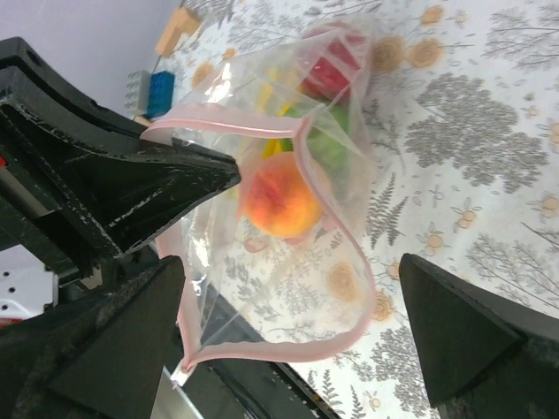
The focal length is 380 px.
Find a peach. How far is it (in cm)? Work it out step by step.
Position in the image: (282, 209)
Edges: (259, 167), (296, 236)
Size in the image = sqrt((296 - 259)^2 + (236 - 167)^2) = 78 px
Physical size: about 6.8 cm
Depth = focal length * physical size / size in the image = 380 * 6.8 / 78 = 33.1 cm
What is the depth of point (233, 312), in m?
0.470
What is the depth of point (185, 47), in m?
0.586
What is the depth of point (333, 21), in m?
0.434
